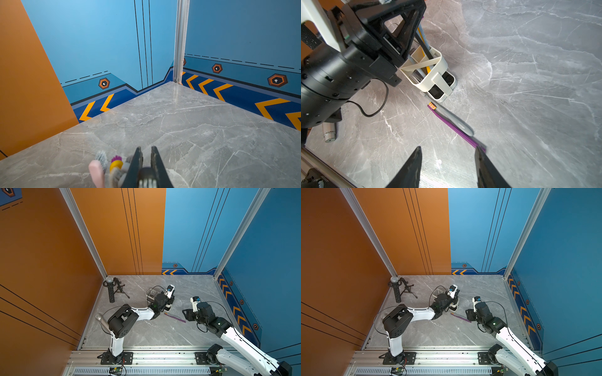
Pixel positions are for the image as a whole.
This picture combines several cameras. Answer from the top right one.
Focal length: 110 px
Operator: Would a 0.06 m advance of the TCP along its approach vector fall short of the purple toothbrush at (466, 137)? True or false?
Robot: true
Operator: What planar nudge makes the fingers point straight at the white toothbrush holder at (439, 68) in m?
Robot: 0.019 m to the left; 0.032 m up
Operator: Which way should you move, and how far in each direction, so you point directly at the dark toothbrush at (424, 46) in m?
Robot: 0.047 m to the left; 0.070 m up
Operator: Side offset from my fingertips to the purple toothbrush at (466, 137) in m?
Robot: 0.040 m to the right
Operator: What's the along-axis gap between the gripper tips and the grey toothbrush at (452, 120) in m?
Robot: about 0.144 m
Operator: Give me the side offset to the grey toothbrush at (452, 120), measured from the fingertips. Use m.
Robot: 0.009 m to the right
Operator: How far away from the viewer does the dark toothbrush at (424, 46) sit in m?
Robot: about 0.199 m
